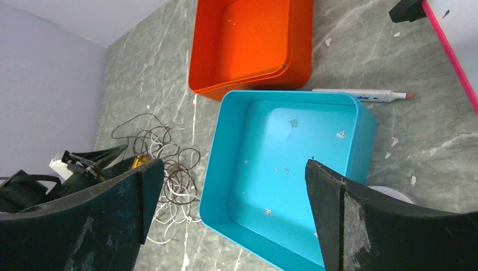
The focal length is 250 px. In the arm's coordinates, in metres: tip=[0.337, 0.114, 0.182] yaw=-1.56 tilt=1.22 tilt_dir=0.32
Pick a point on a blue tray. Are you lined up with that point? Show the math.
Blue tray: at (281, 128)
Where the gripper would land if lowered straight down: (335, 179)
Offset right in the picture ≈ -0.067 m
Offset up in the picture ≈ 0.070 m
Picture right, in the arm's axes = (cos(yaw), sin(yaw)) = (cos(-1.56), sin(-1.56)) = (0.011, -1.000)
Picture up, in the arm's axes = (-sin(yaw), cos(yaw)) = (1.000, 0.011)
Move = offset right × picture right + offset up × picture up = -0.067 × (0.011, -1.000) + 0.070 × (1.000, 0.011) = (0.069, 0.068) m
Target = tip + move = (0.337, 0.114) + (0.069, 0.068) = (0.406, 0.182) m
Distance to move = √(0.069² + 0.068²) = 0.097 m
Lined up (within 0.02 m)? 0.097 ≥ 0.02, so no
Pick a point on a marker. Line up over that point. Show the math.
Marker: at (367, 95)
Where the gripper would land if lowered straight down: (335, 179)
Offset right in the picture ≈ 0.046 m
Offset up in the picture ≈ 0.085 m
Picture right, in the arm's axes = (cos(yaw), sin(yaw)) = (cos(-1.56), sin(-1.56)) = (0.011, -1.000)
Picture up, in the arm's axes = (-sin(yaw), cos(yaw)) = (1.000, 0.011)
Move = offset right × picture right + offset up × picture up = 0.046 × (0.011, -1.000) + 0.085 × (1.000, 0.011) = (0.086, -0.045) m
Target = tip + move = (0.337, 0.114) + (0.086, -0.045) = (0.423, 0.069) m
Distance to move = √(0.086² + (-0.045)²) = 0.097 m
Already lined up (within 0.02 m)? 0.097 ≥ 0.02, so no
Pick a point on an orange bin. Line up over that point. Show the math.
Orange bin: at (251, 55)
Where the gripper would land if lowered straight down: (335, 179)
Offset right in the picture ≈ -0.114 m
Offset up in the picture ≈ 0.197 m
Picture right, in the arm's axes = (cos(yaw), sin(yaw)) = (cos(-1.56), sin(-1.56)) = (0.011, -1.000)
Picture up, in the arm's axes = (-sin(yaw), cos(yaw)) = (1.000, 0.011)
Move = offset right × picture right + offset up × picture up = -0.114 × (0.011, -1.000) + 0.197 × (1.000, 0.011) = (0.196, 0.116) m
Target = tip + move = (0.337, 0.114) + (0.196, 0.116) = (0.533, 0.230) m
Distance to move = √(0.196² + 0.116²) = 0.228 m
Already lined up (within 0.02 m)? 0.228 ≥ 0.02, so no
